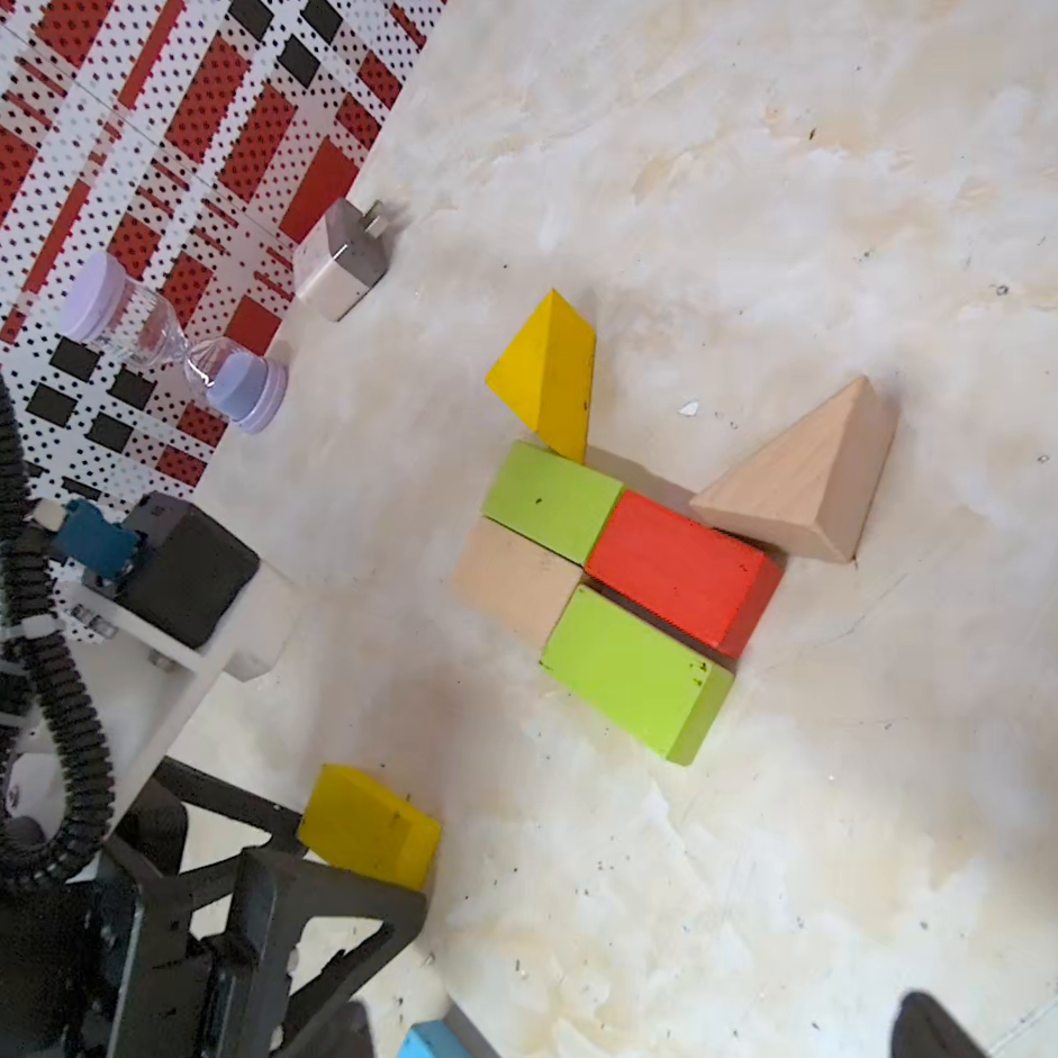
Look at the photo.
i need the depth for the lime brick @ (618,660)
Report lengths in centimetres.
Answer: Close to 23.4 centimetres.
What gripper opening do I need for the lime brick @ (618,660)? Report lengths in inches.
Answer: roughly 1.2 inches
